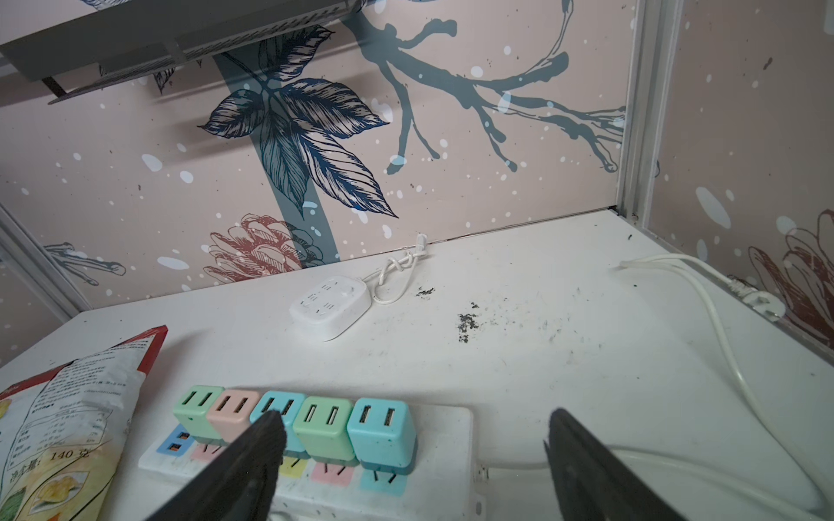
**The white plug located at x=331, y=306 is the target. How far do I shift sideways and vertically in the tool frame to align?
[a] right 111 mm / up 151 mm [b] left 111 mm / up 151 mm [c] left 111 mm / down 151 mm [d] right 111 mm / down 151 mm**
[c] left 111 mm / down 151 mm

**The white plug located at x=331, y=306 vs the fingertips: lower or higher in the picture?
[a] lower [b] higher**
[b] higher

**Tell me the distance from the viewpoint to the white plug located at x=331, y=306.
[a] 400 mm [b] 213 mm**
[a] 400 mm

